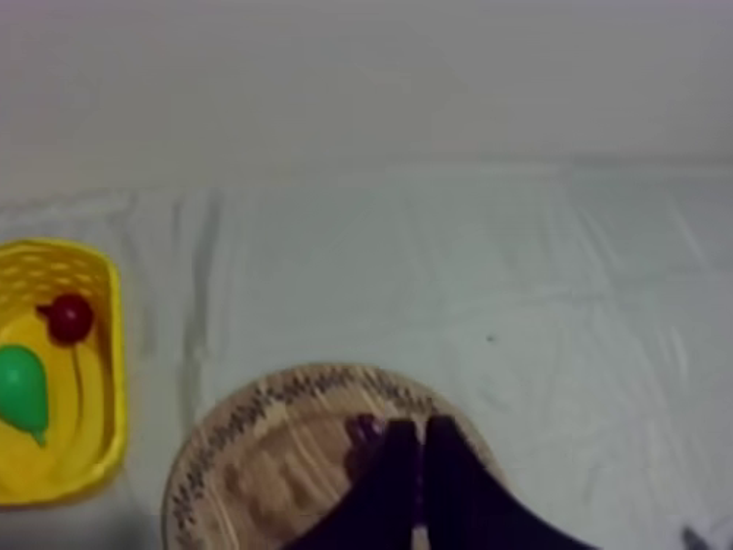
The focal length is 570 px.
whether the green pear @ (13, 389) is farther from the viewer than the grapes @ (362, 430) no
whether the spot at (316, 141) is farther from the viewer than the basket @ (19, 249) yes
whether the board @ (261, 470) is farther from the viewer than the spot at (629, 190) no
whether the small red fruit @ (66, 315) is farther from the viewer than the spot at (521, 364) no
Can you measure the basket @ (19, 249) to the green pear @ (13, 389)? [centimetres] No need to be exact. 13 cm
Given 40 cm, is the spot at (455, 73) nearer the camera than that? no
